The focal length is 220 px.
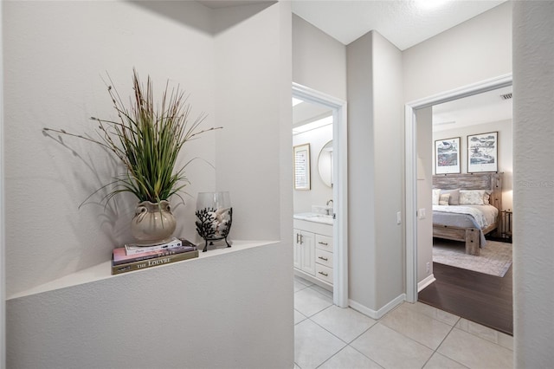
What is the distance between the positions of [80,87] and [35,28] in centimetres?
25

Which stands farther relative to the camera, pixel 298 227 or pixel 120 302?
pixel 298 227

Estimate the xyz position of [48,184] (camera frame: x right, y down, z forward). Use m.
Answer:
(-0.97, 0.00, 0.93)

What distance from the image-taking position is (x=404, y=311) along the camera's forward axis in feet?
7.20

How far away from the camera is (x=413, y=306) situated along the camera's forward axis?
229cm

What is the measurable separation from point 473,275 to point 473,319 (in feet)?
4.19

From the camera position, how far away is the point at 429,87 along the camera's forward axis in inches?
85.4

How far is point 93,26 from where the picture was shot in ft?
3.47

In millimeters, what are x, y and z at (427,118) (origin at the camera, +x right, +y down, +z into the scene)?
(1892, -834, 2770)

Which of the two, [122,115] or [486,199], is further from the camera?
[486,199]

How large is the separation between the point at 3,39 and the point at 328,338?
8.31 ft

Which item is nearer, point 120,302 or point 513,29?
point 513,29

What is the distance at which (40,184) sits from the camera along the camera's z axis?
0.92 meters

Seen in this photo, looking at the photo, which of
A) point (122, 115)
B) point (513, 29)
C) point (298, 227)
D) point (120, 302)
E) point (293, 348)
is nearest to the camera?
point (513, 29)

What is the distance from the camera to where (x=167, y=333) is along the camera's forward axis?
1009 millimetres

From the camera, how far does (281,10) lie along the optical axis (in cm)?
140

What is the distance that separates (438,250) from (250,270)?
170 inches

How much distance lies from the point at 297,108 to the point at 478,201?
4787 millimetres

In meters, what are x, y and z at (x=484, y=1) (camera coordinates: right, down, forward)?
(1.65, -1.45, 1.75)

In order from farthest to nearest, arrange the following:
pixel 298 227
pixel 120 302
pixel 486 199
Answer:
pixel 486 199 → pixel 298 227 → pixel 120 302

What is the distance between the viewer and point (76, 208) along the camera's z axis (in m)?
1.01

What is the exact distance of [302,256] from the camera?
2.92 meters

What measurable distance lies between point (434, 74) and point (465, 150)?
467 centimetres
